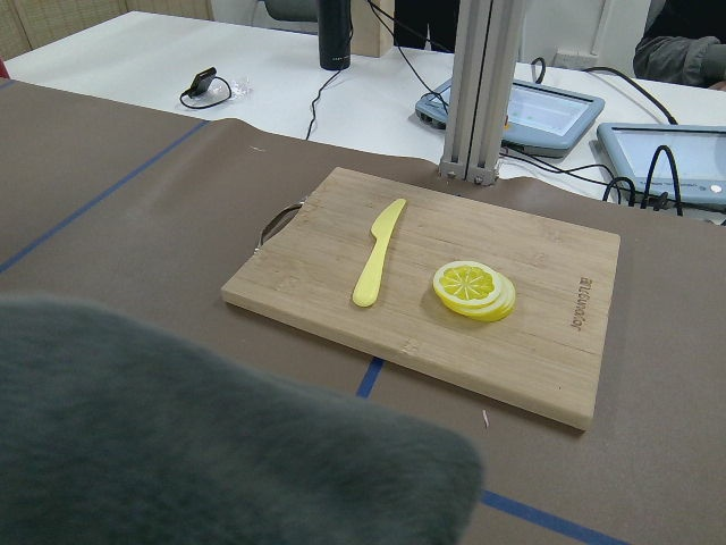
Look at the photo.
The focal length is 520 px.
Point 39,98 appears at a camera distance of 833 millimetres.
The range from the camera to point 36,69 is 1169 millimetres.
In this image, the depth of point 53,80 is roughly 1124 millimetres.
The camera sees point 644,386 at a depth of 417 millimetres.
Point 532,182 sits 626 millimetres from the camera.
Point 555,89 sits 1022 millimetres from the camera.
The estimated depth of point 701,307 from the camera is 481 millimetres.
